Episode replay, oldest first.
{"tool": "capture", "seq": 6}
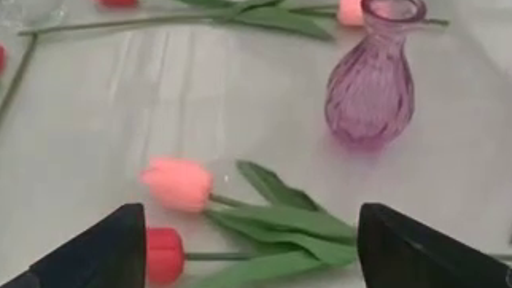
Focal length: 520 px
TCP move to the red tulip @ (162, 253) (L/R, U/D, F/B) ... 34 mm left; 100 mm down; 149 mm forward
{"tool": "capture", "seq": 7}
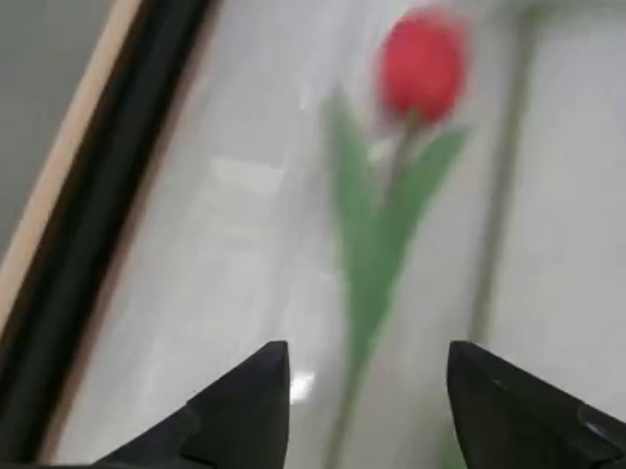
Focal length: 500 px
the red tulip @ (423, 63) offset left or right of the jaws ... 29 mm right
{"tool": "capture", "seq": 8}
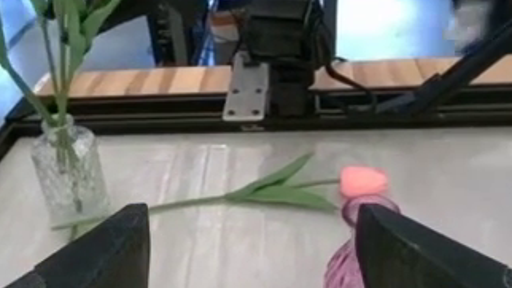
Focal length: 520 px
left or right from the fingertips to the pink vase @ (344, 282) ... right
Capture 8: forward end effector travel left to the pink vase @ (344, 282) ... 211 mm
